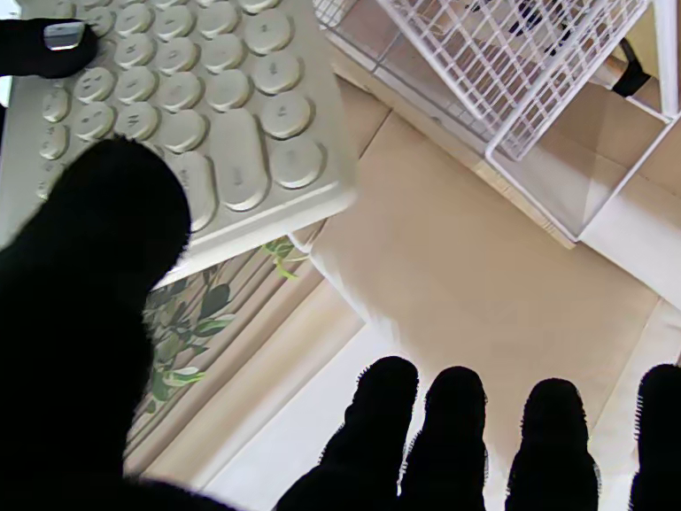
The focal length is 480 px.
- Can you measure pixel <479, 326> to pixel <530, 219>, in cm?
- Around 11.9 centimetres.
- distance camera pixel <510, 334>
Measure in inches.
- Around 18.0 inches.
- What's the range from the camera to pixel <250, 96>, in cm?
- Around 17.9 centimetres.
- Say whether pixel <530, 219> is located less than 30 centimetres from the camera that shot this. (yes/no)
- No.
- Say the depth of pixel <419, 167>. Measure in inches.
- Around 21.1 inches.
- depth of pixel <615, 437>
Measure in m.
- Around 0.398 metres.
